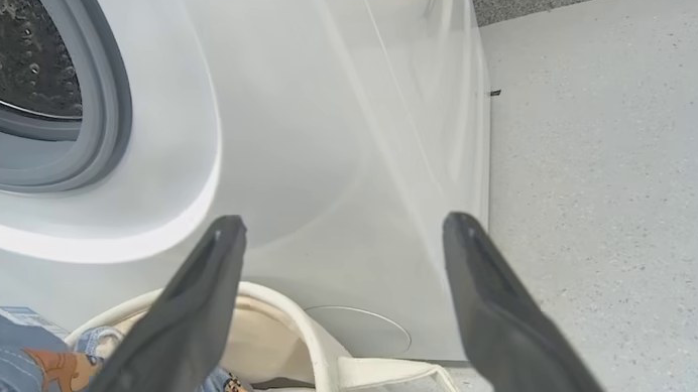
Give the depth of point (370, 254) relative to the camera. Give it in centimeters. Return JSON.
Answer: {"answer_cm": 37.1}
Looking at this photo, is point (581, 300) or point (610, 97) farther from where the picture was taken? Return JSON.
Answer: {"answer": "point (610, 97)"}
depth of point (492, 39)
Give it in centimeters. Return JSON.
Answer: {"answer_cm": 89.3}
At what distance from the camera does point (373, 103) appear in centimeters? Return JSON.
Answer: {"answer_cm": 26.4}
